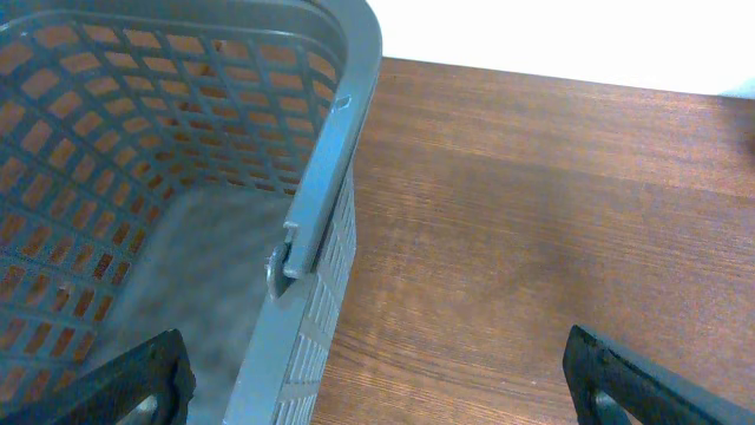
**how far forward along the gripper's axis is the grey lattice plastic basket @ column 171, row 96 relative to the finger tips
(in inches)**
10.9 inches.

**What's the tool-frame vertical offset between the gripper's line and the grey lattice plastic basket? (in inches)**
Up: 0.7 inches.

**lateral offset of the grey lattice plastic basket from the gripper fingers? (in inches)**
Left: 7.2 inches.

